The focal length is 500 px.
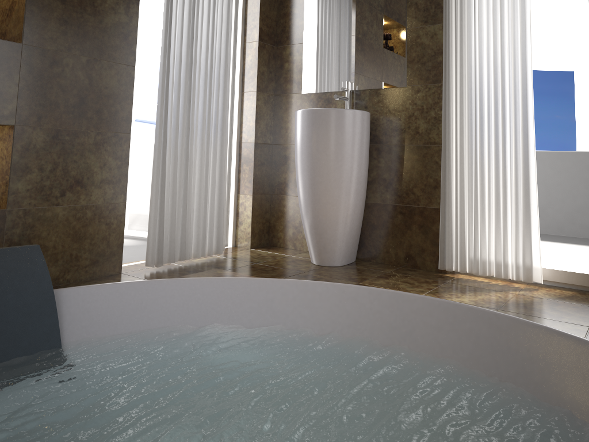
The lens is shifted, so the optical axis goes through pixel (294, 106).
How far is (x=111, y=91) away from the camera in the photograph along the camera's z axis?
2.53 meters

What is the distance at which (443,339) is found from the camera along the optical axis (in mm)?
1366

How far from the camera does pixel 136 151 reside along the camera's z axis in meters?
3.88

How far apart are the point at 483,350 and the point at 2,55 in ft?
6.88

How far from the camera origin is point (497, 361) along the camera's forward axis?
1.25 metres

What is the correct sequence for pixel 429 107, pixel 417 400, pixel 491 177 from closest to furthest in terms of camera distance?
1. pixel 417 400
2. pixel 491 177
3. pixel 429 107

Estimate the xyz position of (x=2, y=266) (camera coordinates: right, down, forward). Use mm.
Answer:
(-784, 430, 1335)

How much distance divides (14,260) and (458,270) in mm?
2156

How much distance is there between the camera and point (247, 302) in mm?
1580

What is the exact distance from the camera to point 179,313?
1.53m

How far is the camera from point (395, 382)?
1.18 metres

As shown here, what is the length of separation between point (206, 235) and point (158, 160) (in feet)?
1.96

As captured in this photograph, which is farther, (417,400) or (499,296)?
(499,296)

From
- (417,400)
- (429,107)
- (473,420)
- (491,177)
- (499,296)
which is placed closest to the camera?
(473,420)

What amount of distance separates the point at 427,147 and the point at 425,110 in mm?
217

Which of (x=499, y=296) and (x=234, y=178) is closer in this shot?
(x=499, y=296)

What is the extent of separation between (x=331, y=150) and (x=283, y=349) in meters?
1.52

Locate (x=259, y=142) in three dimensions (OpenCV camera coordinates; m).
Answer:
(-0.24, 0.25, 3.46)

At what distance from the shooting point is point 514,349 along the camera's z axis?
1.24 meters

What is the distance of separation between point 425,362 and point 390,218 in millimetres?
1700

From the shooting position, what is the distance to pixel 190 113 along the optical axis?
9.53 feet

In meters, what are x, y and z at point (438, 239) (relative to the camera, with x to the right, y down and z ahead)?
(0.81, 0.75, 2.81)

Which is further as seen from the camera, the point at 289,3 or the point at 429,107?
the point at 289,3
